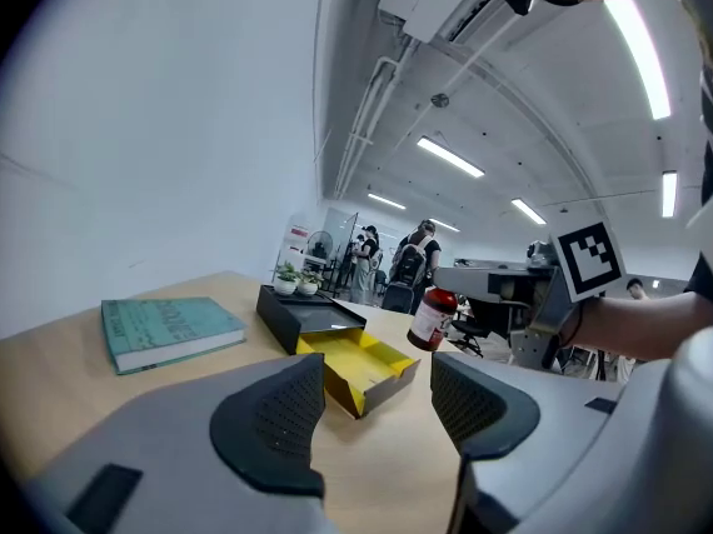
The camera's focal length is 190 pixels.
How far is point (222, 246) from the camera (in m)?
0.76
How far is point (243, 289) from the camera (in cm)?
61.6
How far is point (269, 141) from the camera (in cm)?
91.4
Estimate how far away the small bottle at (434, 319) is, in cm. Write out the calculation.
True size ≈ 4.1 cm
Opposite edges: (416, 311), (447, 326)
Size in the image = √((447 − 416)² + (326 − 311)²) = 34 px
Distance = focal length × true size ÷ size in the image = 190 × 4.1 ÷ 34 = 22.9 cm
